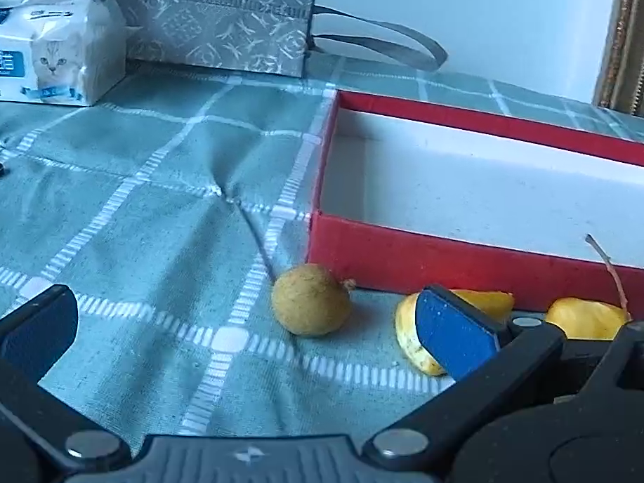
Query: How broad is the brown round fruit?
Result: 1.2 inches
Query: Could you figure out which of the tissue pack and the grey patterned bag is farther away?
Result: The grey patterned bag
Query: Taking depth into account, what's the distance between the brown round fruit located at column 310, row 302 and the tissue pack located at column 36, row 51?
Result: 11.7 inches
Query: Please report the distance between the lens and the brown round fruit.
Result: 7.6 inches
